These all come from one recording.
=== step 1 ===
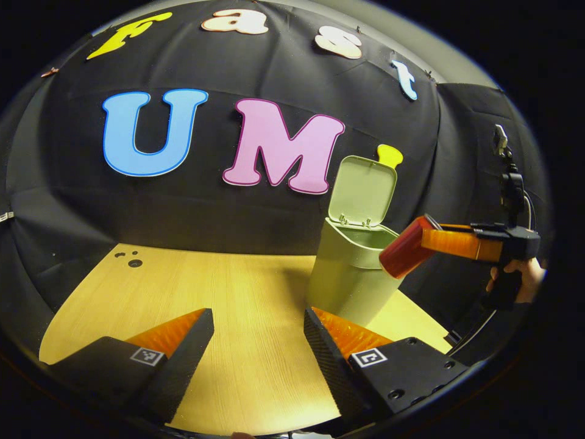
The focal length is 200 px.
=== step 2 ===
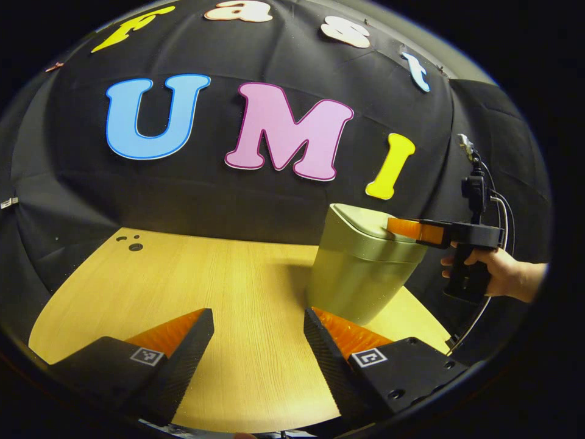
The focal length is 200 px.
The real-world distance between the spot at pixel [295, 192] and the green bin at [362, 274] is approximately 14.8 inches.
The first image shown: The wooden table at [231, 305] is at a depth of 18.1 inches.
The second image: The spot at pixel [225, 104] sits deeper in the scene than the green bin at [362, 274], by 2.7 inches.
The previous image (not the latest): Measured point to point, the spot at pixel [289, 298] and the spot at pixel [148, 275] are 17.8 inches apart.
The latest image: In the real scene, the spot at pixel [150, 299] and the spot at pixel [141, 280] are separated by 3.3 inches, point to point.
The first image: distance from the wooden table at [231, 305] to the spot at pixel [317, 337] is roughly 17.0 inches
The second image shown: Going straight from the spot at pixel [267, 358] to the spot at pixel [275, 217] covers 19.3 inches.
